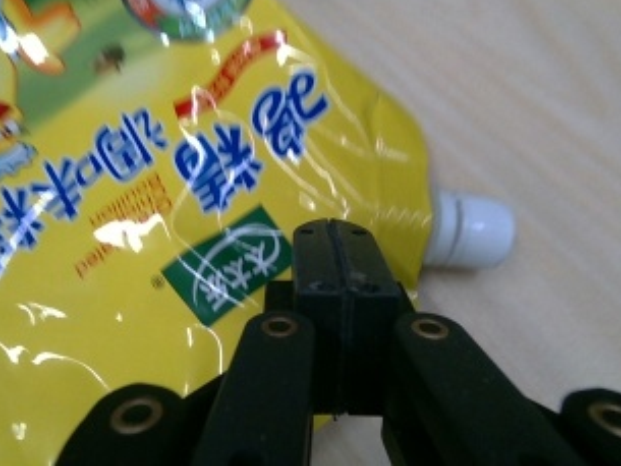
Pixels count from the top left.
Counting items across the picture from one side, which side, right or left, should you count from for the white cap at (475, 224) to be counted before the packet at (113, 125)?
Answer:
right
Which side of the packet at (113, 125), right or left, should a spoon go if it must sit between the packet at (113, 125) and the white cap at (475, 224) in the picture?
Answer:
right
